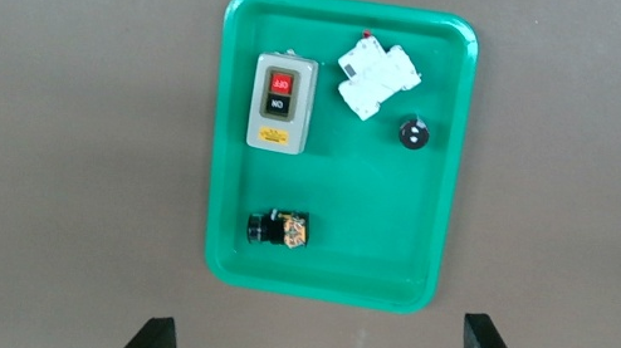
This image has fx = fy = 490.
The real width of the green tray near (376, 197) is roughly 0.264 m.
